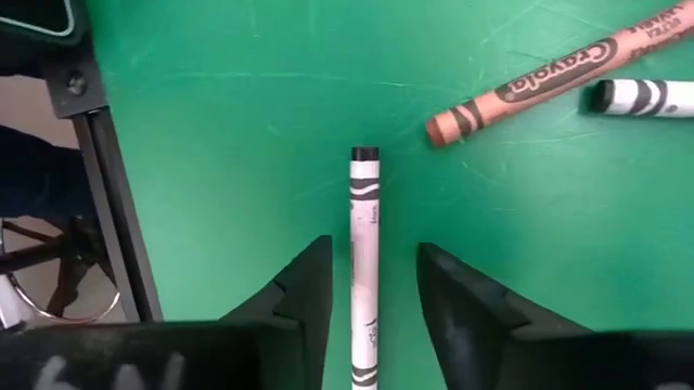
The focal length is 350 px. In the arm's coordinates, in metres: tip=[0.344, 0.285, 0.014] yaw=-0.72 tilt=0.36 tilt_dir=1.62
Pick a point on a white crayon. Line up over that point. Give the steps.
White crayon: at (363, 260)
Where the gripper would land: (384, 256)
Error right in the image ≈ -0.001 m
Error up in the image ≈ 0.004 m
Image right, in the arm's axes = (cos(yaw), sin(yaw)) = (cos(-0.72), sin(-0.72)) = (0.752, -0.659)
Image up, in the arm's axes = (-sin(yaw), cos(yaw)) = (0.659, 0.752)
Move = error right × image right + error up × image up = -0.001 × (0.752, -0.659) + 0.004 × (0.659, 0.752) = (0.002, 0.004) m
Goal = tip + move = (0.344, 0.285) + (0.002, 0.004) = (0.346, 0.289) m
Length of the move = √(0.002² + 0.004²) = 0.004 m
Lined up before moving (within 0.02 m)? 0.004 < 0.02, so yes
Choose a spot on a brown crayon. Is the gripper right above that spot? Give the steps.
Brown crayon: at (532, 80)
Where the gripper would land: (384, 256)
Error right in the image ≈ 0.037 m
Error up in the image ≈ 0.049 m
Image right, in the arm's axes = (cos(yaw), sin(yaw)) = (cos(-0.72), sin(-0.72)) = (0.752, -0.659)
Image up, in the arm's axes = (-sin(yaw), cos(yaw)) = (0.659, 0.752)
Move = error right × image right + error up × image up = 0.037 × (0.752, -0.659) + 0.049 × (0.659, 0.752) = (0.060, 0.012) m
Goal = tip + move = (0.344, 0.285) + (0.060, 0.012) = (0.404, 0.297) m
Length of the move = √(0.060² + 0.012²) = 0.061 m
Lined up (within 0.02 m)? 0.061 ≥ 0.02, so no
